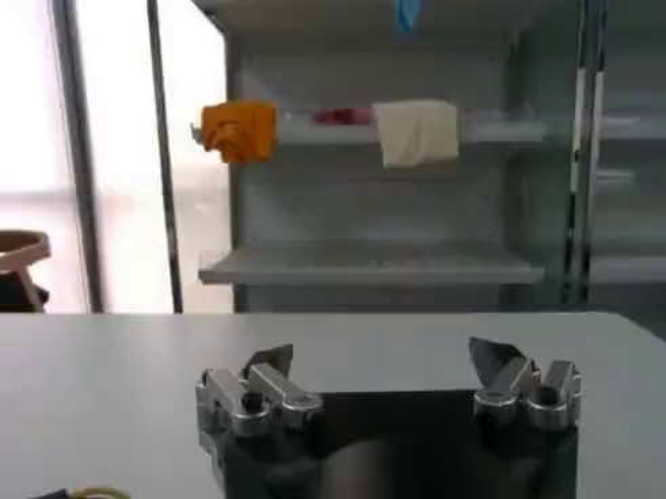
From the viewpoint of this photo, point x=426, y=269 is 1166 mm away.
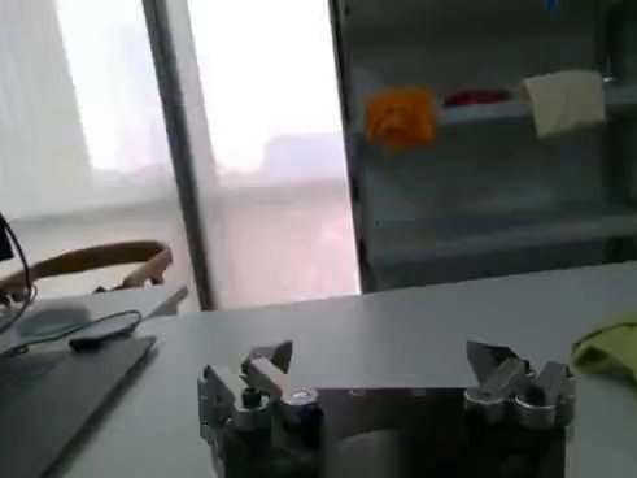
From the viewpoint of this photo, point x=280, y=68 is 1682 mm away.
